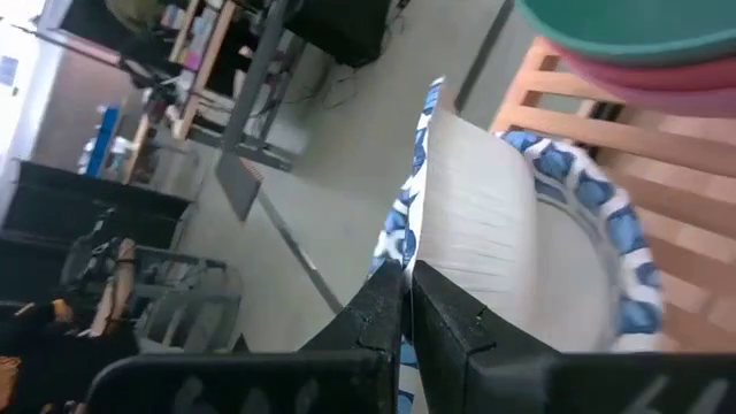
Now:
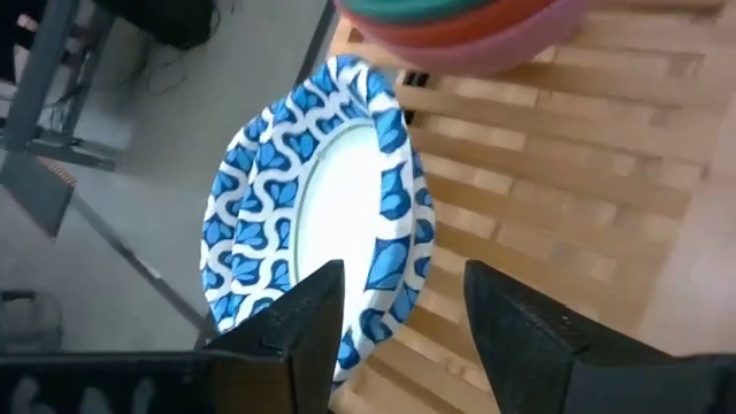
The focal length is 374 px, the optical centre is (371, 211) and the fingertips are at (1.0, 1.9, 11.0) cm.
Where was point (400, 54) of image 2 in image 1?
[612, 93]
